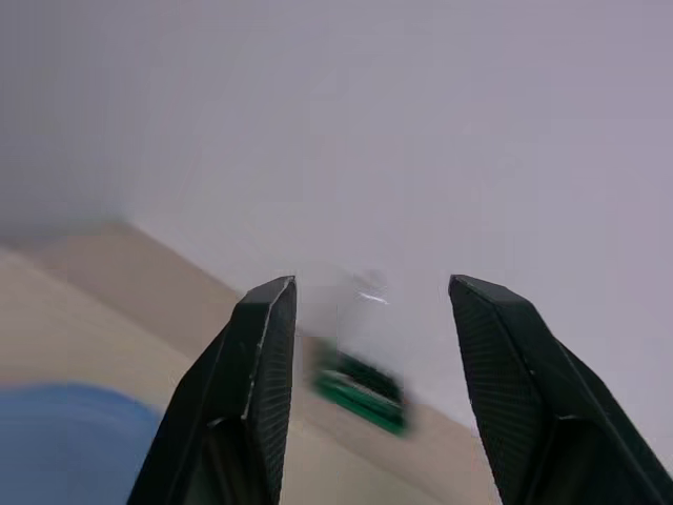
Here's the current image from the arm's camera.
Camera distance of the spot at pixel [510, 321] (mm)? Around 72 millimetres.
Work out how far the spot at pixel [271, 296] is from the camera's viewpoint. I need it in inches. Around 3.3 inches.
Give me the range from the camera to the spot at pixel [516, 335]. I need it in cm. Around 6.9 centimetres.
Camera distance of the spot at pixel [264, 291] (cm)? Around 8.8 centimetres.
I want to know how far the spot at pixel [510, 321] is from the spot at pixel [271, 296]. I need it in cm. Around 4.5 centimetres.
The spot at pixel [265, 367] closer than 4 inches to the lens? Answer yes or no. Yes.
